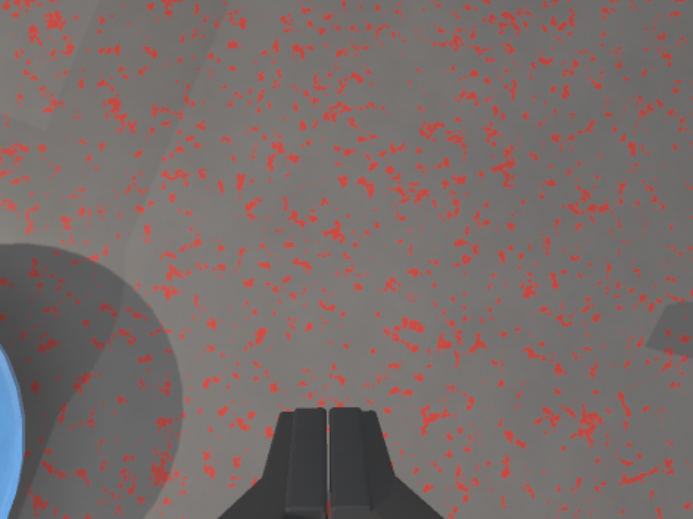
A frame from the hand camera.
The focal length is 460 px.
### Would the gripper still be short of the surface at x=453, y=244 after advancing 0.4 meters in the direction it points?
no

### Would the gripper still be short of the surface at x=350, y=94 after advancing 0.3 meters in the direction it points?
no

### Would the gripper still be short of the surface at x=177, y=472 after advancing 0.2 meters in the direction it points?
no

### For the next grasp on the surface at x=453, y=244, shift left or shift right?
Right!

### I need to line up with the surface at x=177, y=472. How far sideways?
Estimate: 0.085 meters left.

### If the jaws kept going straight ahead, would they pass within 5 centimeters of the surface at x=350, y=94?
no

